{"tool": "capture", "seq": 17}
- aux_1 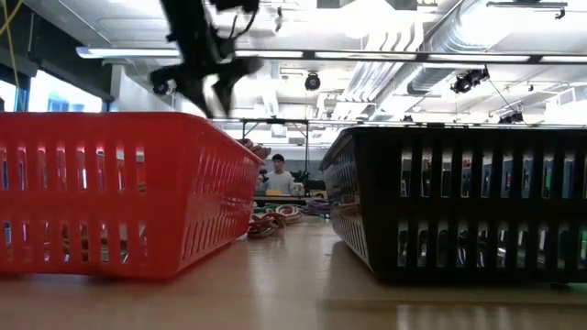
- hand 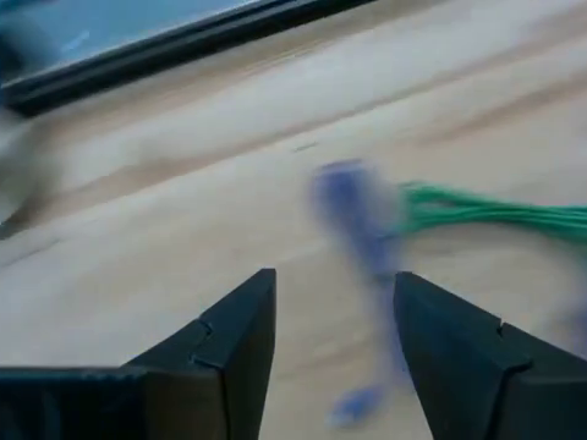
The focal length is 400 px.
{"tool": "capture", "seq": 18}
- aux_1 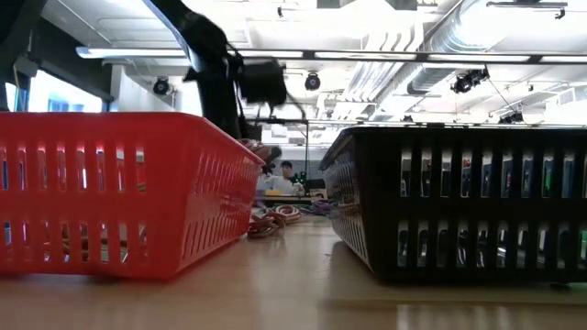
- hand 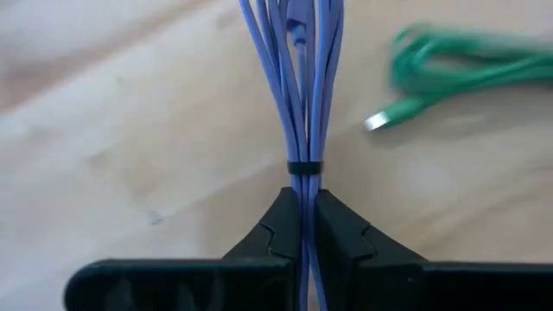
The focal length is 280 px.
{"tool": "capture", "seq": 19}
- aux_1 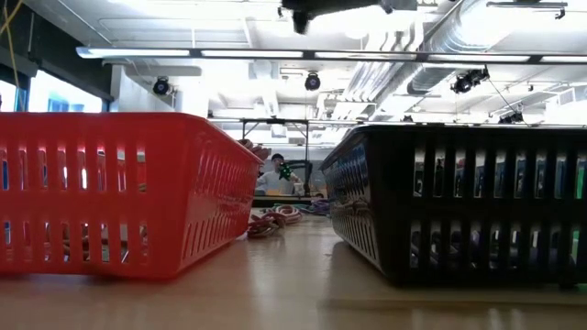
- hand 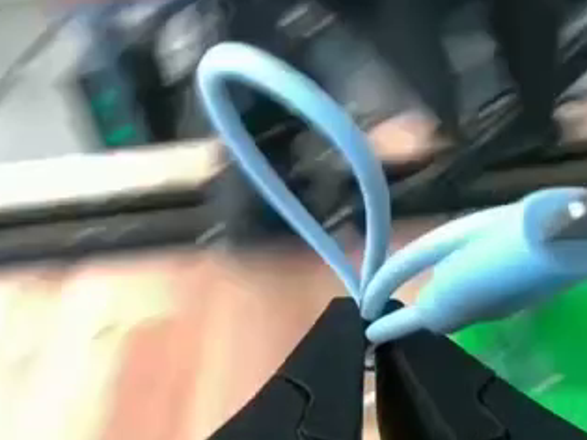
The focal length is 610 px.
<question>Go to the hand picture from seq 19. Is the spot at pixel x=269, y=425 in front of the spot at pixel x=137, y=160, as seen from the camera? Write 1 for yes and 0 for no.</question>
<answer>1</answer>
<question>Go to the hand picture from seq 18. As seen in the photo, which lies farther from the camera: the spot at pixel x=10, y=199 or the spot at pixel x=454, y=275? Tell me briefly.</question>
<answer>That would be the spot at pixel x=10, y=199.</answer>
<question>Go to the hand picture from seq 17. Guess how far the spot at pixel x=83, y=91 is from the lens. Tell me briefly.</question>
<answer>Around 0.326 meters.</answer>
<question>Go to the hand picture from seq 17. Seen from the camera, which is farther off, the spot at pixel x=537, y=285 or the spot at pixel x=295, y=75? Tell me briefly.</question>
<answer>That's the spot at pixel x=295, y=75.</answer>
